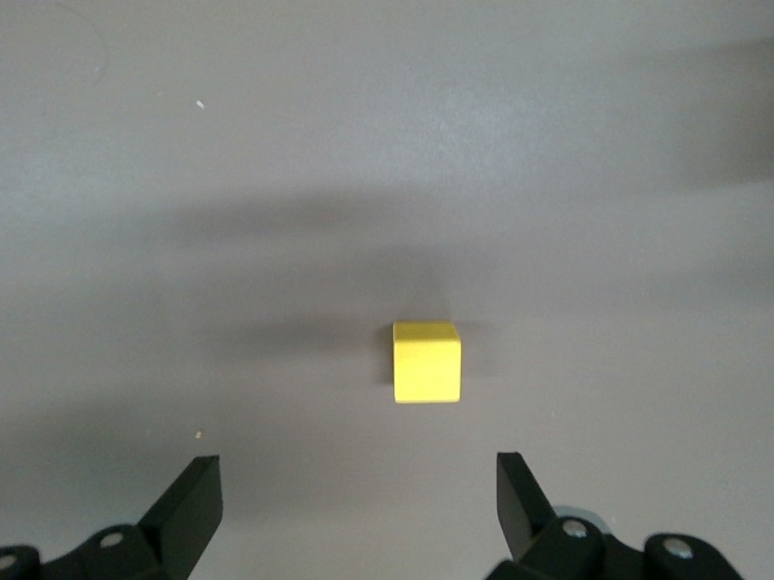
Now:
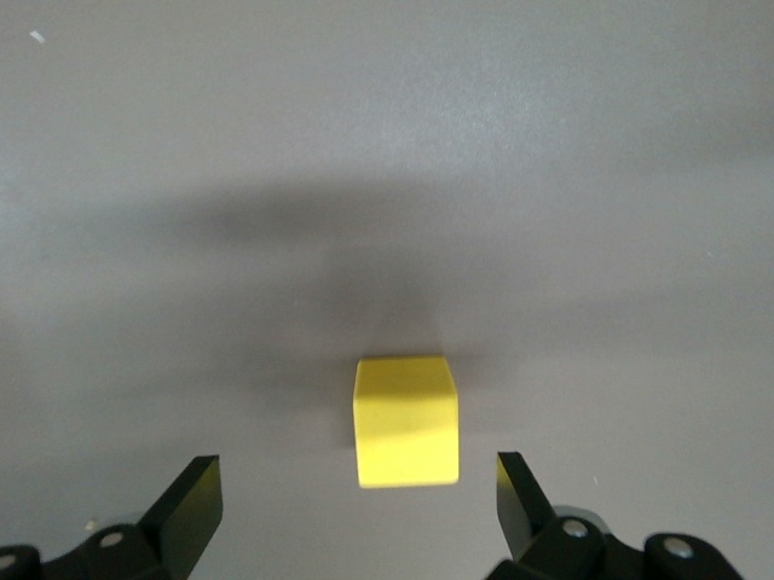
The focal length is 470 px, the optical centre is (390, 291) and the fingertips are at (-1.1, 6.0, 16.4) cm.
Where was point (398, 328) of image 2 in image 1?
[421, 300]
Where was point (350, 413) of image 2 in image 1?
[388, 355]
